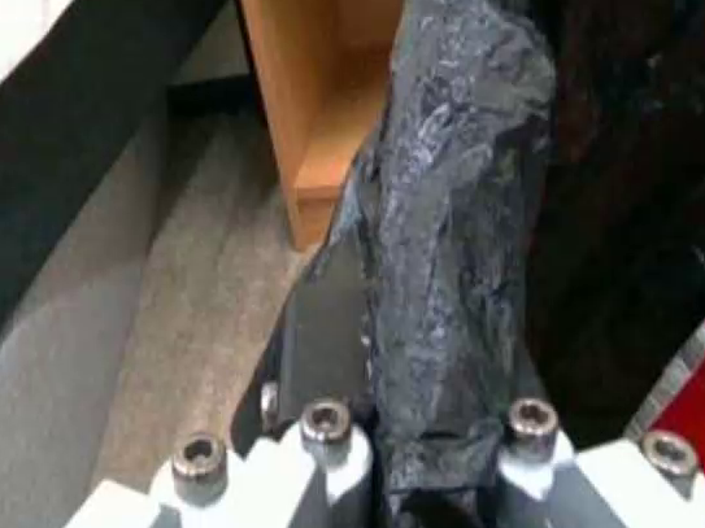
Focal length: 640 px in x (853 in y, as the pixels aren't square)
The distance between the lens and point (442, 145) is 0.106 metres.
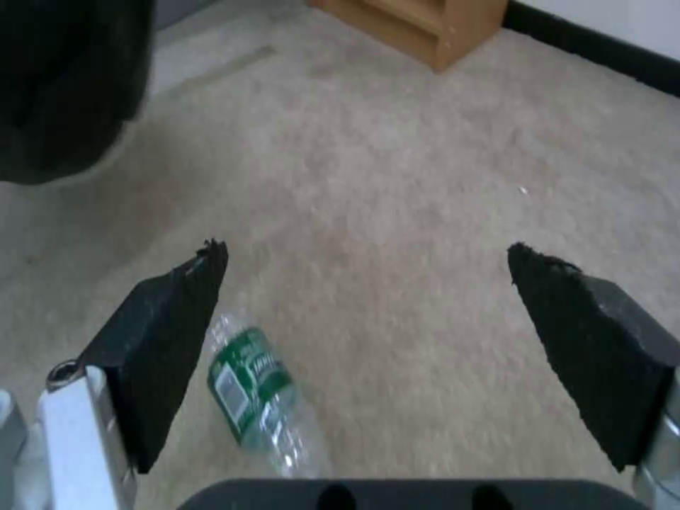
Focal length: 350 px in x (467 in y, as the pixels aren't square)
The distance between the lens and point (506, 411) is 0.334 metres.
